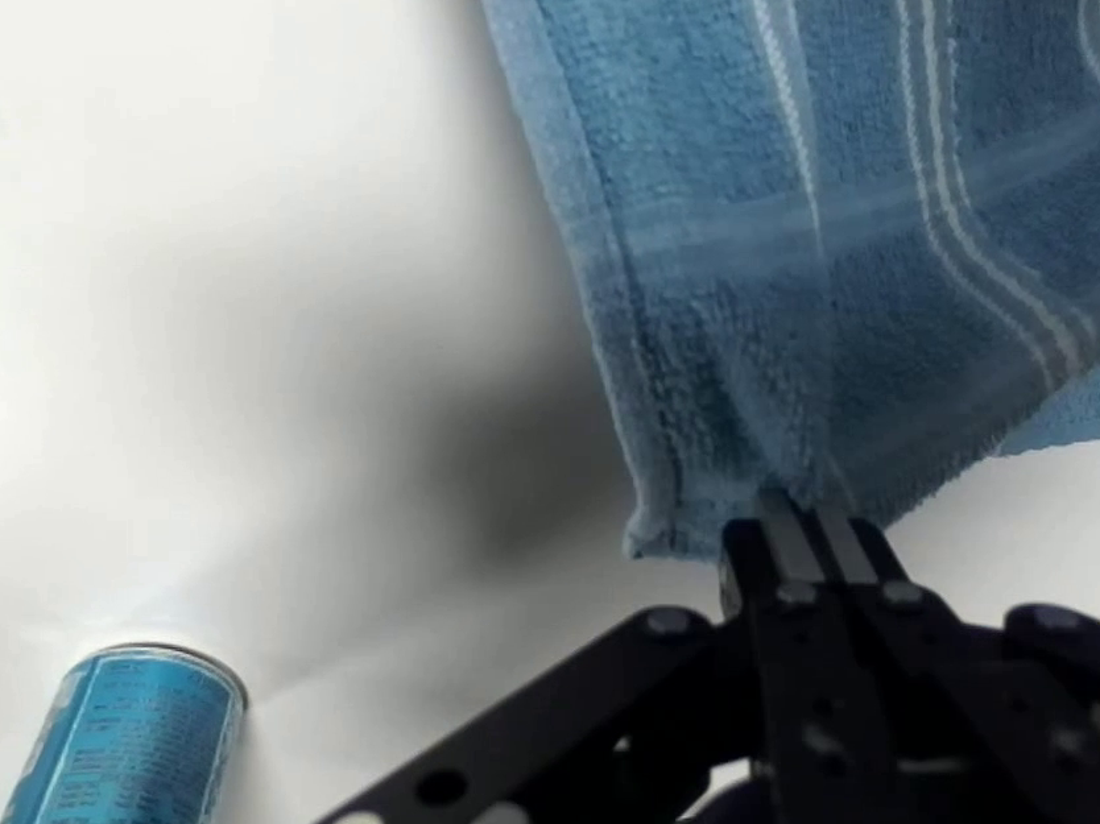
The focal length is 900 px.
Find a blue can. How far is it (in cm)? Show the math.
Position in the image: (119, 775)
Edges: (23, 771), (211, 820)
Span in the image = sqrt((211 - 23)^2 + (820 - 771)^2) = 194 px
True span ≈ 6.2 cm
Depth = focal length * true span / span in the image = 900 * 6.2 / 194 = 28.8 cm
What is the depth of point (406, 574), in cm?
32.7
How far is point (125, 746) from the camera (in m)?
0.302
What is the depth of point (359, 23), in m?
0.211
